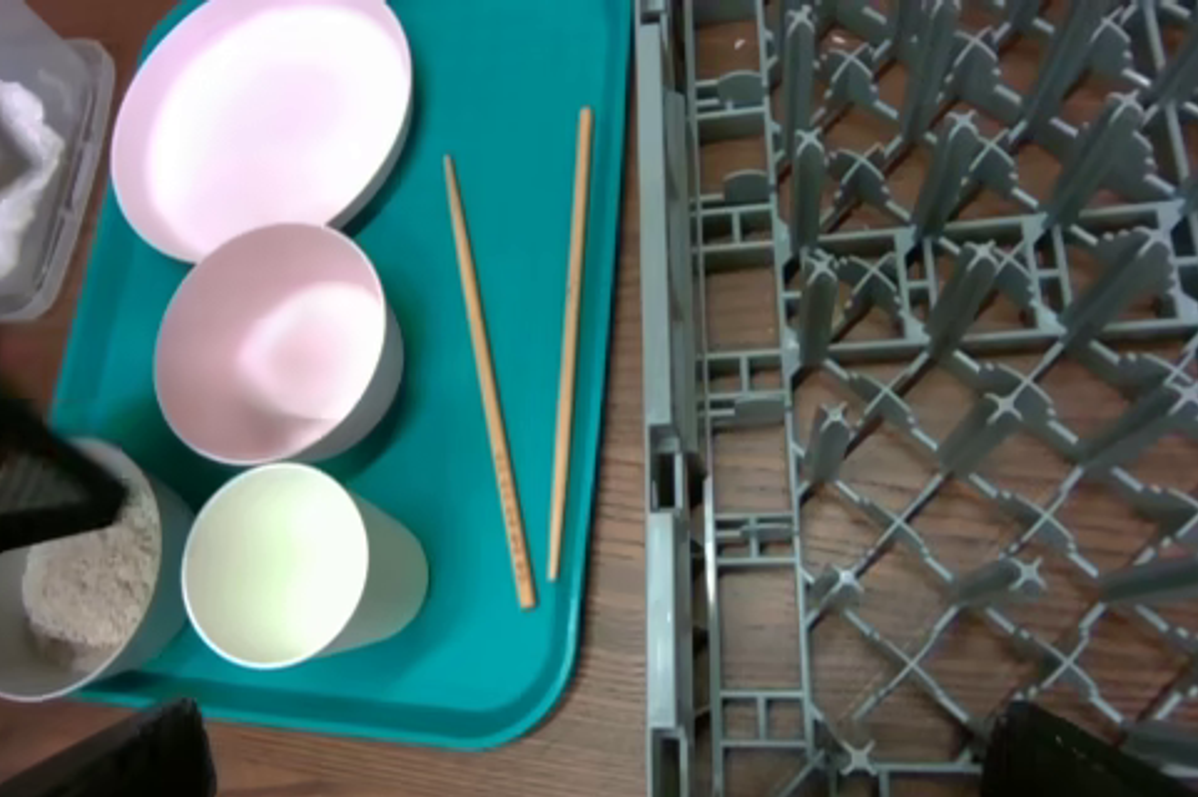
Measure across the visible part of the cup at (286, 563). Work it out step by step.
Physical span ≈ 8.6 cm
Endpoints: (186, 590), (407, 531)
Span in pixels = √((407 - 186)² + (590 - 531)²) = 229 px
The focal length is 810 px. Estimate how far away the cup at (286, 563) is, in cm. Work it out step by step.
Distance from the camera = focal length × physical span / span in pixels = 810 × 8.6 / 229 = 30.4 cm
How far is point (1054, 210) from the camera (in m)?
0.333
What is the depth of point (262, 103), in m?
0.469
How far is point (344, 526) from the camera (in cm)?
30.9
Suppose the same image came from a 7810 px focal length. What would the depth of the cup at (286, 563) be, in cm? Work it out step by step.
Distance from the camera = focal length × physical span / span in pixels = 7810 × 8.6 / 229 = 293.3 cm
